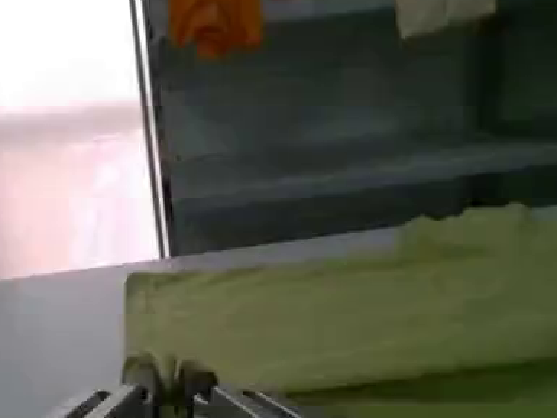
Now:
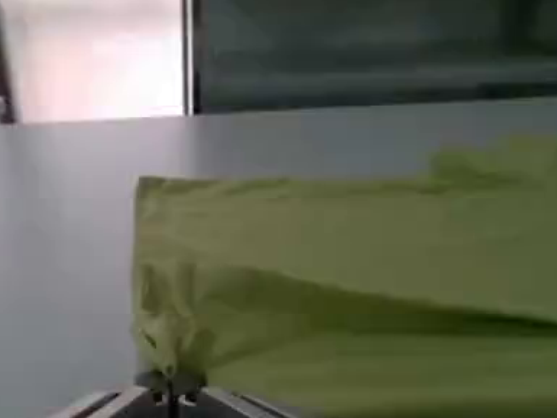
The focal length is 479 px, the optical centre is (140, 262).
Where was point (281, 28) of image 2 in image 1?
[247, 131]
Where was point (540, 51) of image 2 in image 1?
[515, 136]
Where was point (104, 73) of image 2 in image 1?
[67, 187]
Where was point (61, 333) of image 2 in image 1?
out of view
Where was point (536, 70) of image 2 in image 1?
[522, 156]
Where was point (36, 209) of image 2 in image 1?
out of view
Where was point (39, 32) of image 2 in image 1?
out of view
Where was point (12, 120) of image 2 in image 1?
out of view
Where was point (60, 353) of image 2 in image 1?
out of view
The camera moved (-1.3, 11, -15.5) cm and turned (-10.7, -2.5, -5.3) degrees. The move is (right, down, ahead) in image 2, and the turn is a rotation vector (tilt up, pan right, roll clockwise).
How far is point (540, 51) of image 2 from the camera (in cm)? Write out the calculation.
In image 1: (515, 136)
Lens distortion: small
With the camera's turn undone = (515, 136) rotated by (10.7, 2.5, 5.3) degrees = (592, 69)
Parallax in x = 592 - 540 = 52 px
Pixels from centre = 592 - 140 = 452 px
Depth = (focal length × move right - pixels from centre × move ahead) / parallax = (479 × (-1.3) - 452 × (-15.5)) / 52 = (-622.7 - (-7006)) / 52 = 6383.3 / 52 = 122.8 cm
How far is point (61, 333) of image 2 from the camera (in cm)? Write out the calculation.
In image 1: out of view, so can't triangulate
Depth ≈ 27.9 cm
